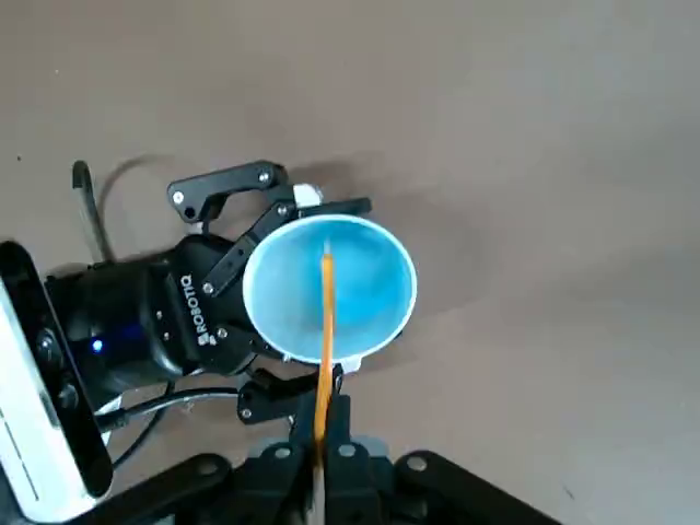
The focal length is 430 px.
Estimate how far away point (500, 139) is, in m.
0.253
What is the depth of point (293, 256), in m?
0.206
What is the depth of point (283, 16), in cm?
26.3
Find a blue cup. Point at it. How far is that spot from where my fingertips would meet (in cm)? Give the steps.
Where the fingertips would meet: at (328, 412), depth ≈ 15.6 cm
Blue cup: at (375, 270), depth ≈ 19.7 cm
Ahead = object depth - fingertip depth = 19.7 - 15.6 = 4.1 cm
Right of the fingertips ≈ 2.0 cm
Down from the fingertips ≈ -5.2 cm
Total distance = √(ahead² + right² + down²) = √(4.1² + 2.0² + (-5.2)²) = 6.9 cm
